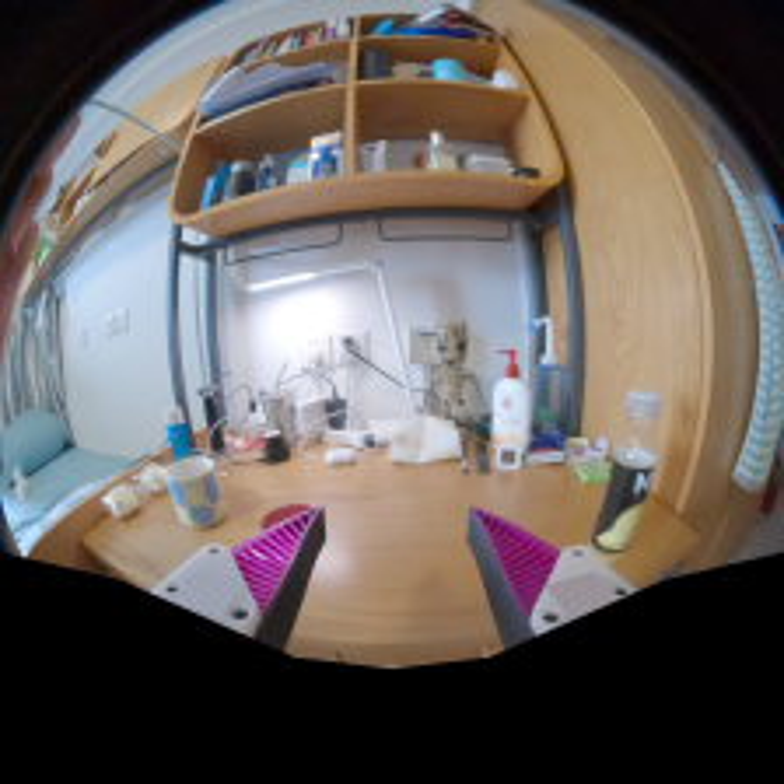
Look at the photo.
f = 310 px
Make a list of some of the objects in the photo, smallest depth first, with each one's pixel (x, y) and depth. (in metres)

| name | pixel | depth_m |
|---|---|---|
| clear plastic bottle | [635, 453] | 0.208 |
| patterned mug | [197, 498] | 0.326 |
| red coaster | [278, 516] | 0.384 |
| clear plastic bottle | [439, 152] | 0.415 |
| clear plastic bottle | [267, 169] | 0.465 |
| small white clock | [509, 456] | 0.493 |
| blue bottle | [176, 425] | 0.500 |
| white pump bottle | [512, 404] | 0.518 |
| white tissue pack | [425, 439] | 0.559 |
| wooden figurine | [456, 393] | 0.635 |
| blue bottle | [551, 383] | 0.666 |

